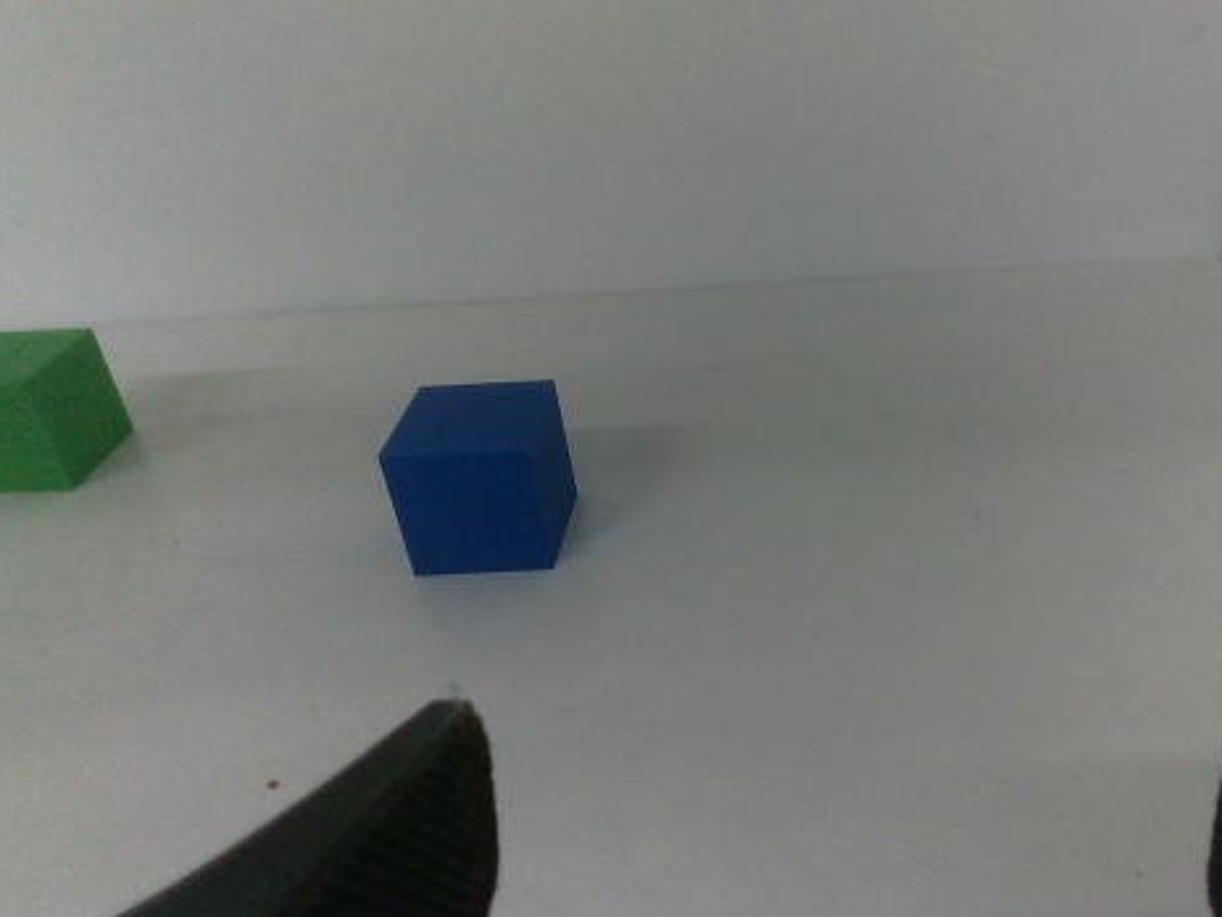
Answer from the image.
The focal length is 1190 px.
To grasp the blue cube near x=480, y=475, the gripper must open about three inches.
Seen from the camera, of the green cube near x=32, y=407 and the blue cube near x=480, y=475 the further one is the green cube.
